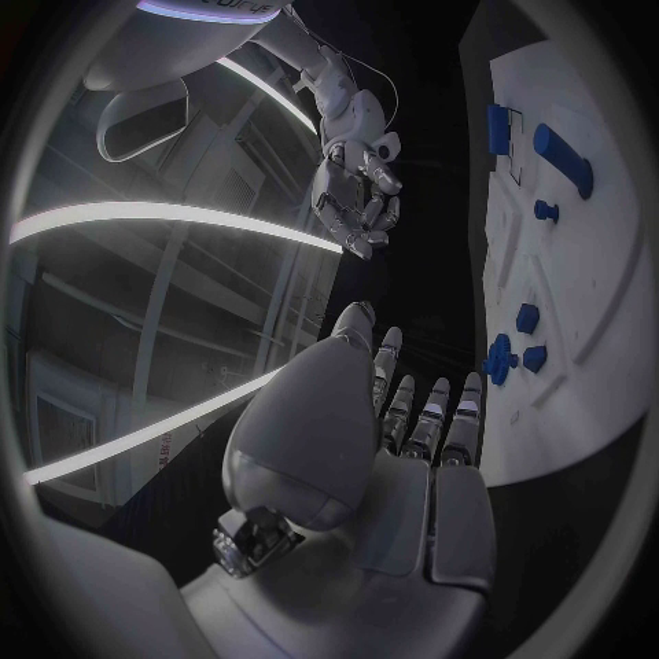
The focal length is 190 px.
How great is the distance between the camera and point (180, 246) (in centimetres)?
188.8

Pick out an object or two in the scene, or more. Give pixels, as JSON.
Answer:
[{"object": "board", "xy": [604, 331]}]
